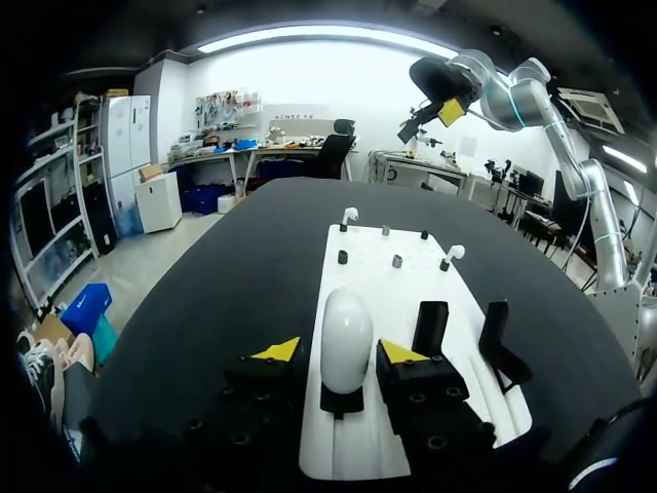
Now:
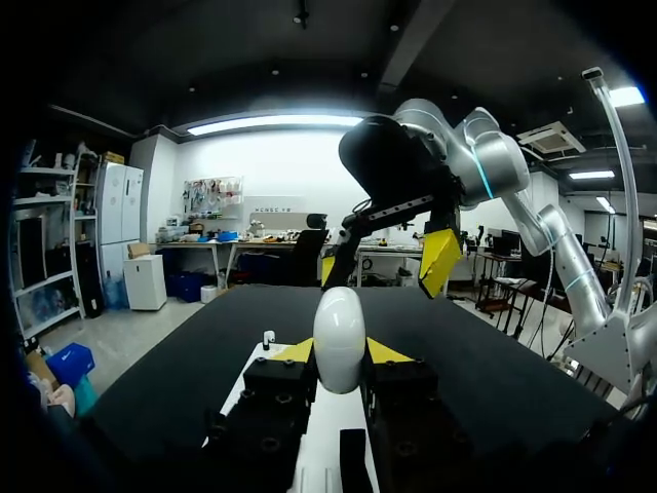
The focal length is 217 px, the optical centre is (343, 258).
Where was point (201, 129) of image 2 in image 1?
[212, 46]
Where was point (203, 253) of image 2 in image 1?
[220, 163]
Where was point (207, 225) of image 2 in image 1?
[223, 136]
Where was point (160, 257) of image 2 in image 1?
[174, 174]
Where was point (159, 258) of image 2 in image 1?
[173, 175]
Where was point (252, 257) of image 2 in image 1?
[272, 163]
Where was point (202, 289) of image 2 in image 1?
[219, 199]
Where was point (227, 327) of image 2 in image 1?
[281, 214]
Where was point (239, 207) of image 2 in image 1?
[258, 116]
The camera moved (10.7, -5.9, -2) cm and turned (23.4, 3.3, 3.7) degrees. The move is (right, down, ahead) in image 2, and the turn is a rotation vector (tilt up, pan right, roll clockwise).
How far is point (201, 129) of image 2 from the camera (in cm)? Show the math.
In image 1: (212, 46)
Lens distortion: too large to triangulate
Depth: about 234.0 cm
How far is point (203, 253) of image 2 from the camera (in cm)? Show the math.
In image 1: (220, 163)
Lens distortion: too large to triangulate
Depth: about 282.4 cm
